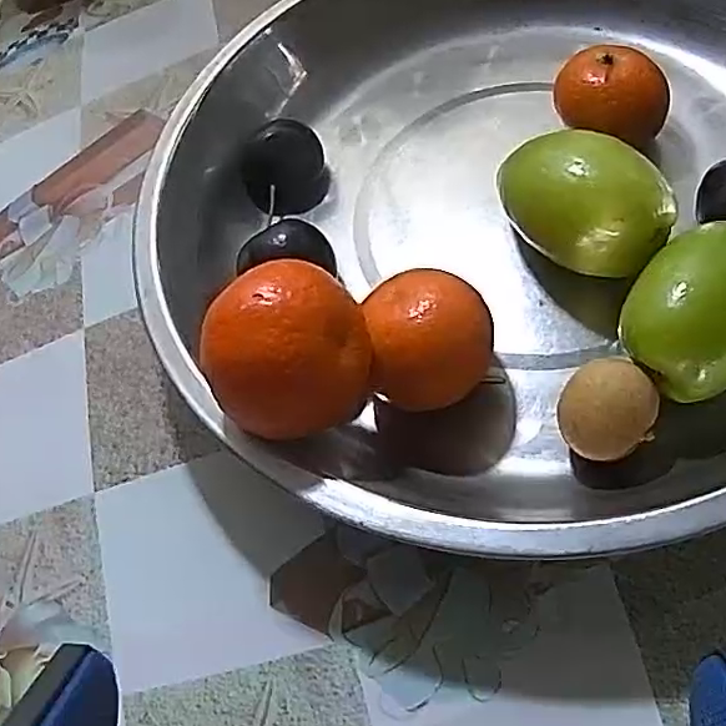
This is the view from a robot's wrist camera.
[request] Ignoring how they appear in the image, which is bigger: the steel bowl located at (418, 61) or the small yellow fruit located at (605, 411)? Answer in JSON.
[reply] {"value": "steel bowl"}
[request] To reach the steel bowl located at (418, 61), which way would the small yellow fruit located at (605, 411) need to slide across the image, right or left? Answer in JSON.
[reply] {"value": "left"}
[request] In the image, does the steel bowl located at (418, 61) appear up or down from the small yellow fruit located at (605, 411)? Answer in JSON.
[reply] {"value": "up"}
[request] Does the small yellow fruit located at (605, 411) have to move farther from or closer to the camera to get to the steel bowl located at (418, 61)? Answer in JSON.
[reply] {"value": "farther"}
